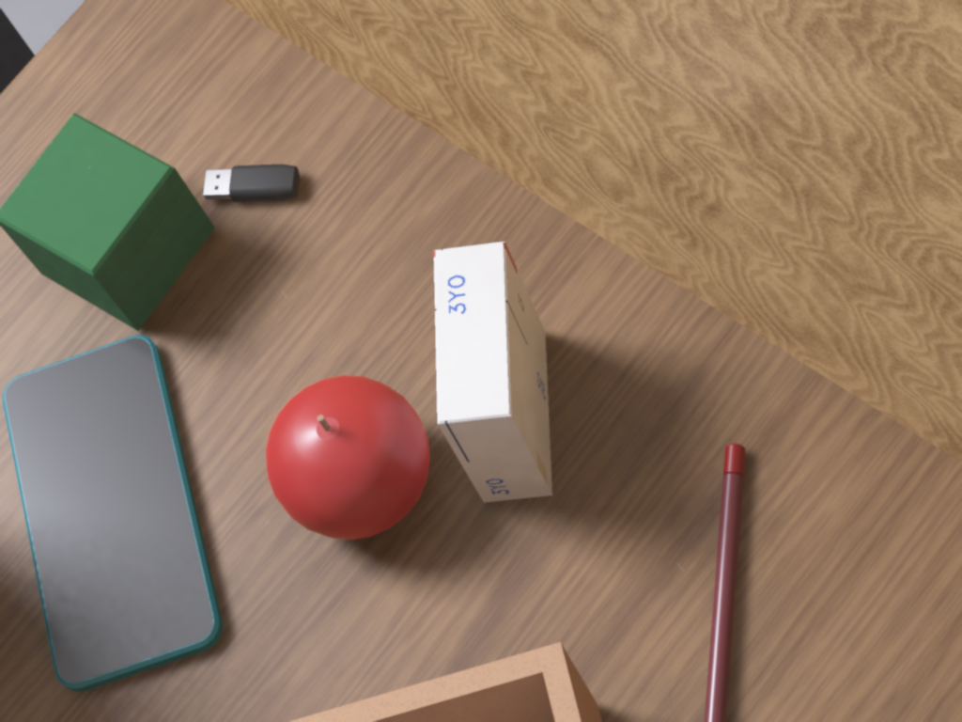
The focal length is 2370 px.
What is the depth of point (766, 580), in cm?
88.3
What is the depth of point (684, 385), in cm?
92.2
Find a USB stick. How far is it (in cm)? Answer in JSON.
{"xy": [253, 183], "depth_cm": 99.1}
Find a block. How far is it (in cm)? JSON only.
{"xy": [105, 221], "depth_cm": 94.4}
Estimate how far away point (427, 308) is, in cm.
96.0
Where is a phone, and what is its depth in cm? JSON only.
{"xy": [110, 514], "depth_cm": 94.3}
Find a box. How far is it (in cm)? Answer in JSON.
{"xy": [491, 372], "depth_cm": 85.2}
